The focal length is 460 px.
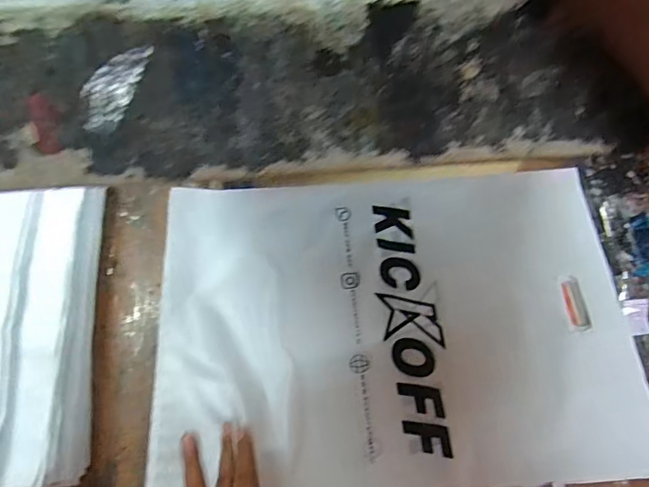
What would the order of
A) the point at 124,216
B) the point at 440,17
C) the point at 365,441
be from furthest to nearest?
the point at 124,216 > the point at 365,441 > the point at 440,17

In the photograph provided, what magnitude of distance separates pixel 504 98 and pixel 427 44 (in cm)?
1.9

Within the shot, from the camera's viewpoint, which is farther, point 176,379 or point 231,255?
point 231,255

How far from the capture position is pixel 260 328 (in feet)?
1.589

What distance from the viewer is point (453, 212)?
1.854ft

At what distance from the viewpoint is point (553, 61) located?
9.6 centimetres

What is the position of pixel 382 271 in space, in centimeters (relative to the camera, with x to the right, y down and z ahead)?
(6.7, 3.5, 52.5)

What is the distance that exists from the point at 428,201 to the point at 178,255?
30.4 centimetres

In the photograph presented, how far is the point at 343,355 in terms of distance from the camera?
0.473m

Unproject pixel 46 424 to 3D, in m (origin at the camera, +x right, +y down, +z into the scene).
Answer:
(-0.246, 0.161, 0.389)

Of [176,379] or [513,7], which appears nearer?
[513,7]

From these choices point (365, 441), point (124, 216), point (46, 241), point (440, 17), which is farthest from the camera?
point (124, 216)

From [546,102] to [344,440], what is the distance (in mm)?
398

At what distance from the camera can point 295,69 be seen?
94 millimetres

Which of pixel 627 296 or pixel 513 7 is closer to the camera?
pixel 513 7

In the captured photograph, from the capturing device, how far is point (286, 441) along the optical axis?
0.416 meters

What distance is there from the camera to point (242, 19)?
9.1 cm

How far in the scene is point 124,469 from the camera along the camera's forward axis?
0.424 m

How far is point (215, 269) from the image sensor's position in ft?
1.699

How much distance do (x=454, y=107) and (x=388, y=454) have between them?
40.2cm

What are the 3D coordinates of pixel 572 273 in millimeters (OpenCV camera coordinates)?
(281, 37, 516)

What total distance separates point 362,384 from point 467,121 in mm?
397

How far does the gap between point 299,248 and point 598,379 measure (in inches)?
13.97
